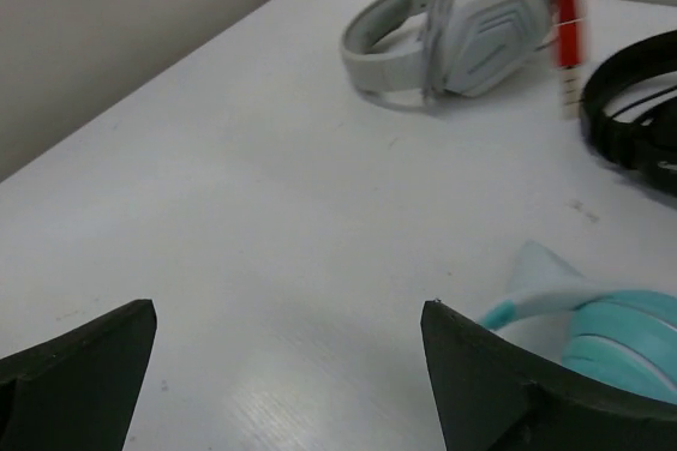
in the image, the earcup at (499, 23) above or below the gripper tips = above
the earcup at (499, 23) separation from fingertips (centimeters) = 37.8
